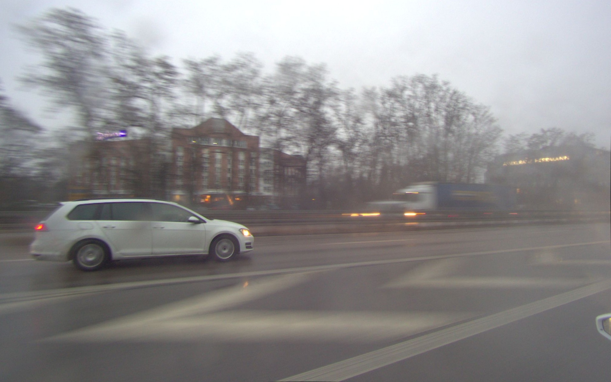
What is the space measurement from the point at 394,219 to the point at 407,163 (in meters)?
27.7

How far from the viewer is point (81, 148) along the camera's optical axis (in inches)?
1088

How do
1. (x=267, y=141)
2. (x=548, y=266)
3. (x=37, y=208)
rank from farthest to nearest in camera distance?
(x=267, y=141), (x=548, y=266), (x=37, y=208)

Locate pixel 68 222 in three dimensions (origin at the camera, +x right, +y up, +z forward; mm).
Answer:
(-4708, -549, 6164)

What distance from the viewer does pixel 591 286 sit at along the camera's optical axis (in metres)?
5.62

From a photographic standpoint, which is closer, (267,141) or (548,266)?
(548,266)

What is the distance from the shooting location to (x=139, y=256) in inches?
261

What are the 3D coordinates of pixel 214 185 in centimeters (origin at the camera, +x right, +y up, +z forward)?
(-993, 77, 3340)

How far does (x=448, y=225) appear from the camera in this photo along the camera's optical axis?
2001 cm

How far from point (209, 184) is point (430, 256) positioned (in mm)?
26951

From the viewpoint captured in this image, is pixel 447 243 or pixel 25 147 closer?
pixel 447 243

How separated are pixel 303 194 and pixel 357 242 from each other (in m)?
31.1

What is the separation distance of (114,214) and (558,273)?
9.33 m

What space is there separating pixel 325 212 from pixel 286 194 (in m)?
19.8

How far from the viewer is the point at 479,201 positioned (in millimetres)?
36016

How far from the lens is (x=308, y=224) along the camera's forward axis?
15.8m

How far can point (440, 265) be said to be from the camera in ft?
23.9

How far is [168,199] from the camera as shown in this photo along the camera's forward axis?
35.7 meters

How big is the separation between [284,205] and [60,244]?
34539 millimetres

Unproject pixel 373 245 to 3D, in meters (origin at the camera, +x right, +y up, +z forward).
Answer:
(2.27, -1.75, 10.84)

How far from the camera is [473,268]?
6930 mm

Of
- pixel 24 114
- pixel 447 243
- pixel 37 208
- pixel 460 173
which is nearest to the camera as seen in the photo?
pixel 37 208

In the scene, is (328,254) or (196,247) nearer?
(196,247)
